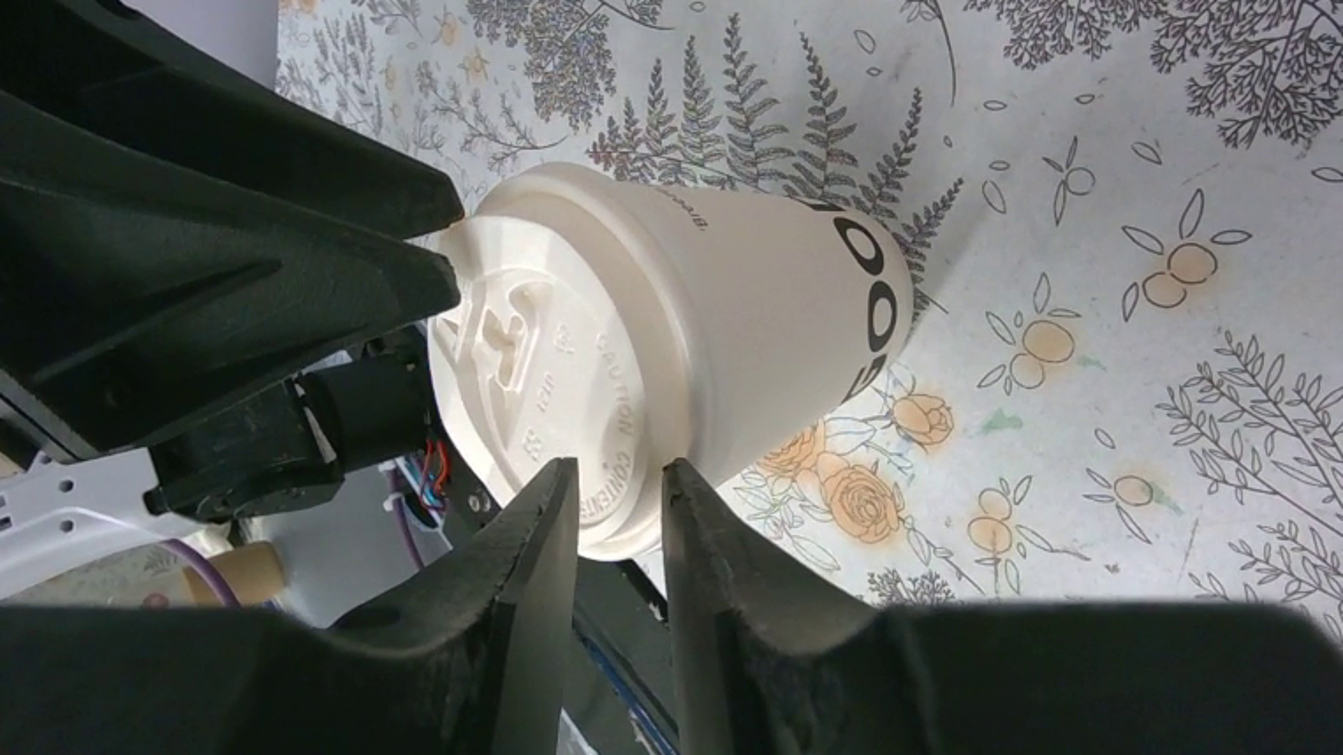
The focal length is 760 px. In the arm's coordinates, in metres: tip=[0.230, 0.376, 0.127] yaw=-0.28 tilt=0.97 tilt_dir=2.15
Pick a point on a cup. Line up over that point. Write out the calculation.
Cup: at (680, 317)
Going straight down, the gripper lands at: (745, 417)
Gap right in the image ≈ 0.003 m
Gap up in the image ≈ 0.028 m
Image right, in the arm's axes = (cos(yaw), sin(yaw)) = (cos(-0.28), sin(-0.28)) = (0.961, -0.276)
Image up, in the arm's axes = (-sin(yaw), cos(yaw)) = (0.276, 0.961)
Move = gap right × image right + gap up × image up = 0.003 × (0.961, -0.276) + 0.028 × (0.276, 0.961) = (0.011, 0.026) m
New position = tip + move = (0.230, 0.376) + (0.011, 0.026) = (0.241, 0.402) m
Distance to move = √(0.011² + 0.026²) = 0.028 m
Lined up before the move (within 0.02 m)? 0.028 ≥ 0.02, so no
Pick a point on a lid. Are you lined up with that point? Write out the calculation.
Lid: at (535, 375)
Going straight down, the gripper lands at: (745, 417)
Gap right in the image ≈ -0.029 m
Gap up in the image ≈ 0.011 m
Image right, in the arm's axes = (cos(yaw), sin(yaw)) = (cos(-0.28), sin(-0.28)) = (0.961, -0.276)
Image up, in the arm's axes = (-sin(yaw), cos(yaw)) = (0.276, 0.961)
Move = gap right × image right + gap up × image up = -0.029 × (0.961, -0.276) + 0.011 × (0.276, 0.961) = (-0.025, 0.019) m
New position = tip + move = (0.230, 0.376) + (-0.025, 0.019) = (0.205, 0.395) m
Distance to move = √((-0.025)² + 0.019²) = 0.031 m
Lined up (within 0.02 m)? 0.031 ≥ 0.02, so no
